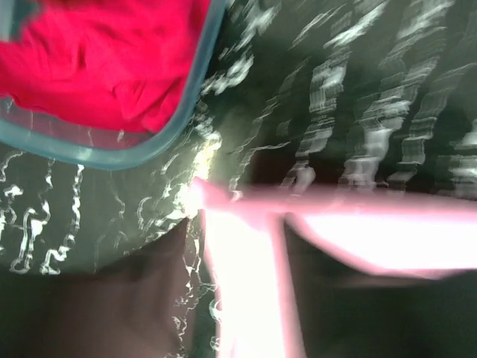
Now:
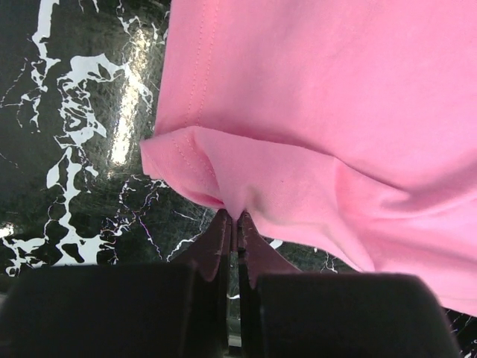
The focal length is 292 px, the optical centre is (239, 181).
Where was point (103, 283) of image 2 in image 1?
on the gripper
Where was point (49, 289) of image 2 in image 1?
on the gripper
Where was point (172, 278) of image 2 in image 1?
on the gripper
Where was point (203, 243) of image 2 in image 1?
on the gripper
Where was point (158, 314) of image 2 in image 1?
on the gripper
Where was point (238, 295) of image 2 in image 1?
on the gripper
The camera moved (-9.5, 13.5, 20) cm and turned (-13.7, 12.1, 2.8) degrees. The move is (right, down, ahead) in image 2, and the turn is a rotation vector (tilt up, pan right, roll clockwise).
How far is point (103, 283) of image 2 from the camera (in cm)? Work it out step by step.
Match in image 1: it moves with the camera, so can't triangulate
Estimated depth ≈ 3.2 cm
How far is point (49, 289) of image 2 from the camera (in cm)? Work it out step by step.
Match in image 1: it moves with the camera, so can't triangulate
Estimated depth ≈ 3.2 cm
